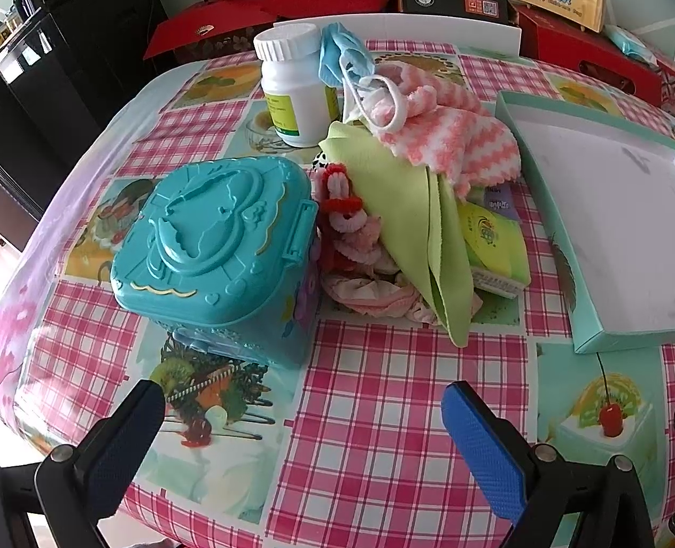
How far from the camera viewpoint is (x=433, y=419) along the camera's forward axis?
0.145 metres

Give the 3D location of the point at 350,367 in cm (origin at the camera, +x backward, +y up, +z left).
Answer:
(-16.6, -4.8, -0.7)

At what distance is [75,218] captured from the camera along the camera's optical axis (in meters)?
0.258

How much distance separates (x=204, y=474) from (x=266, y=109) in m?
0.328

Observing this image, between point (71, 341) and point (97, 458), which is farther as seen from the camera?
point (71, 341)

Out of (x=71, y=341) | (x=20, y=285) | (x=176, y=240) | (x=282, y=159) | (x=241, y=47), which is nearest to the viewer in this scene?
(x=176, y=240)

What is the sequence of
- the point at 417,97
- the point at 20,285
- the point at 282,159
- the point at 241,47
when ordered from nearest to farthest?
the point at 282,159 → the point at 417,97 → the point at 20,285 → the point at 241,47

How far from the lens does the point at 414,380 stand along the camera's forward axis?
158 mm

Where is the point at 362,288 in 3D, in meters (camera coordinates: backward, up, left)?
(-0.161, -0.007, -0.012)

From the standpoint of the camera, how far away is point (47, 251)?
242 mm

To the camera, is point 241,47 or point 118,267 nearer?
point 118,267

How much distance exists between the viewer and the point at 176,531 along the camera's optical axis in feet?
0.394

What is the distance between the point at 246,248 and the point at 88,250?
0.226 meters

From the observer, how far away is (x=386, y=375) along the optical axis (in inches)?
6.35

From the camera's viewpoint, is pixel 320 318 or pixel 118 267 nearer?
pixel 118 267

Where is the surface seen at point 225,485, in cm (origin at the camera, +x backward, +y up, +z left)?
(-13.3, -10.6, 5.4)

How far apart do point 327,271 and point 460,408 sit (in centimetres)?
9.4

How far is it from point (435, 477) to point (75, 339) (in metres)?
0.261

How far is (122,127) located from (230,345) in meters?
0.403

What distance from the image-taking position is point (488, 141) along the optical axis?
183 millimetres

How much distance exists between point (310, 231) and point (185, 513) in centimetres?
15.5

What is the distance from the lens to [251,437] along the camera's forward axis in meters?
0.148

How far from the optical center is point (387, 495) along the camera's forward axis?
125mm
